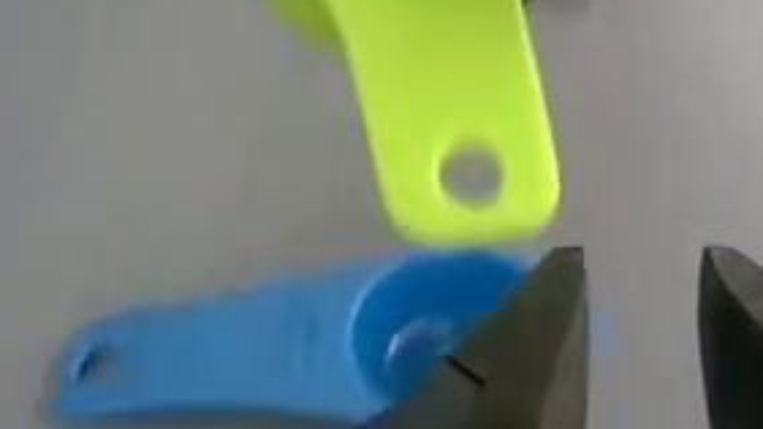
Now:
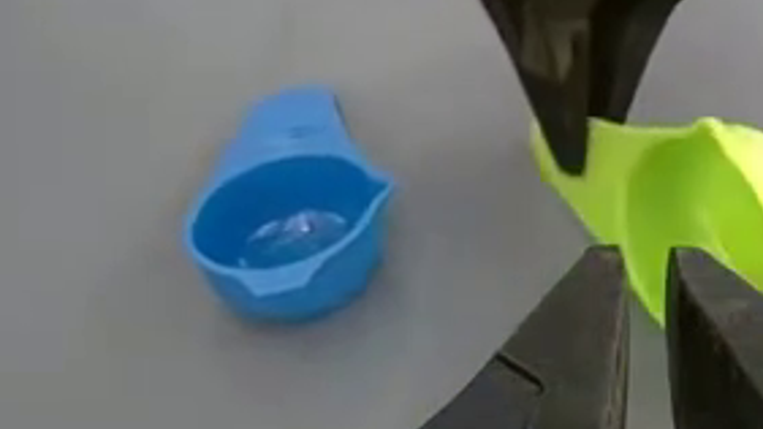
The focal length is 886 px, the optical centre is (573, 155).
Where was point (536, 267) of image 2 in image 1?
hidden
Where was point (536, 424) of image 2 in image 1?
on the gripper
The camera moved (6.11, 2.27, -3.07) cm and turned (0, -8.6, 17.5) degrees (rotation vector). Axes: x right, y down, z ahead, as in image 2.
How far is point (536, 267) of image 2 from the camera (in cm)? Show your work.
In image 1: hidden, so can't triangulate
Estimated depth ≈ 29.5 cm
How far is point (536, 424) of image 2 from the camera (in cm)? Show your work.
In image 1: it moves with the camera, so can't triangulate
Estimated depth ≈ 6.4 cm
